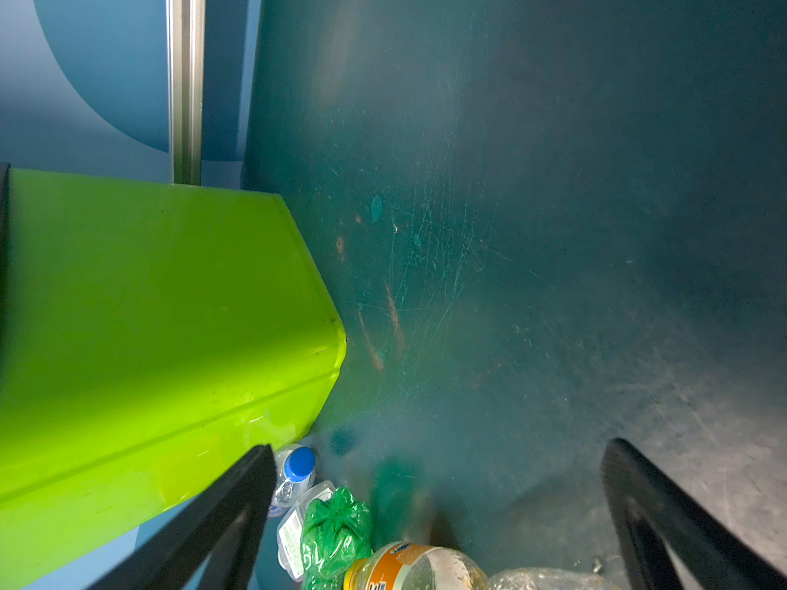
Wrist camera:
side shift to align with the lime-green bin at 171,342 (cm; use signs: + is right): -17.9
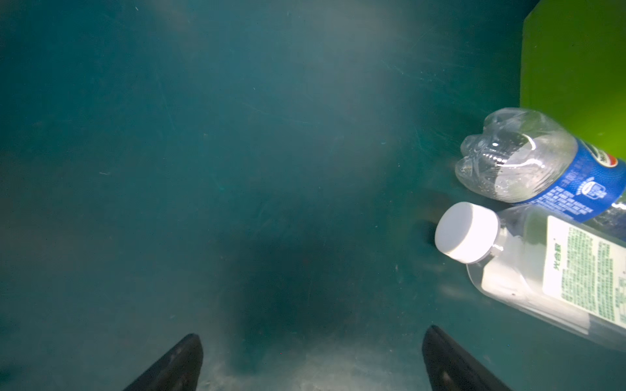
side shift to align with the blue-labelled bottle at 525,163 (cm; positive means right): 15.2
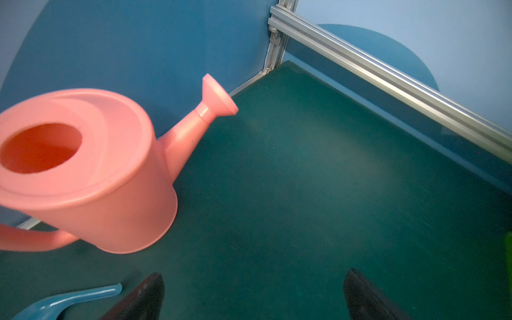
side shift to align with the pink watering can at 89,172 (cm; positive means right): -9.6
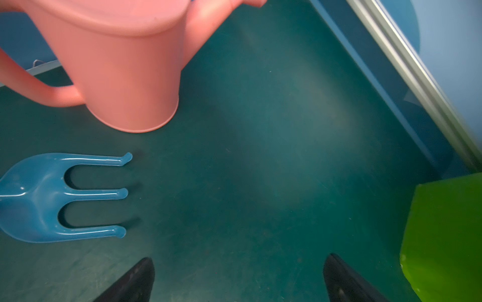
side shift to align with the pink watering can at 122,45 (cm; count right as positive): -6.3
